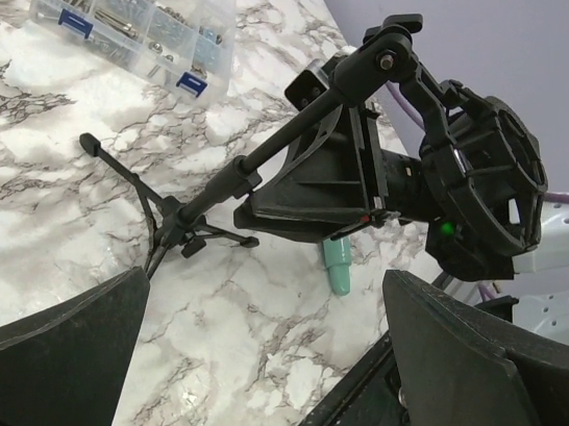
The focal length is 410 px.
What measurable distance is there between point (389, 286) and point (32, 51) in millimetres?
395

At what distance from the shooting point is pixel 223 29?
0.537 meters

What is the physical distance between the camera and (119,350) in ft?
0.396

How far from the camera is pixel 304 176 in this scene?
280mm

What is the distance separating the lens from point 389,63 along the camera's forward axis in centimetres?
20.5

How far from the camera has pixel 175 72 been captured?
43.0 centimetres

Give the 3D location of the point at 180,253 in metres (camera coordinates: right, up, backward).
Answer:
(-0.100, -0.039, -0.390)

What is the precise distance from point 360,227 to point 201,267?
0.561ft

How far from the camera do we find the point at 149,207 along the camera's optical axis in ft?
1.263

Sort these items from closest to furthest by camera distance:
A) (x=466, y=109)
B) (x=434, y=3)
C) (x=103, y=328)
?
(x=103, y=328) < (x=466, y=109) < (x=434, y=3)

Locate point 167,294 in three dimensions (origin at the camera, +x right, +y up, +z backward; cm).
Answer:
(-10.6, -7.4, -36.6)

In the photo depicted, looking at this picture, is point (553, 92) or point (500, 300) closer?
point (500, 300)

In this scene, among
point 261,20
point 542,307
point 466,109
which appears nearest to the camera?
point 466,109

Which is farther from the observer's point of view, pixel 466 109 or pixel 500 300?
pixel 500 300

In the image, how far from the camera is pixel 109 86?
0.414 m

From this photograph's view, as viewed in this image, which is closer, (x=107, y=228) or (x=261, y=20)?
(x=107, y=228)

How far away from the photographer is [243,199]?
1.529ft

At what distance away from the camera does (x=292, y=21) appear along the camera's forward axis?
2.260 ft

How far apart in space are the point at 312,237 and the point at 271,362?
0.538 ft

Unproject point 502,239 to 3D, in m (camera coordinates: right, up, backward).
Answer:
(0.145, -0.017, -0.268)

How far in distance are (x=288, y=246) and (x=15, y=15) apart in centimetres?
35.1

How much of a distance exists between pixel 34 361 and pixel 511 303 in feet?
1.646

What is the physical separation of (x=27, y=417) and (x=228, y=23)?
0.544 m
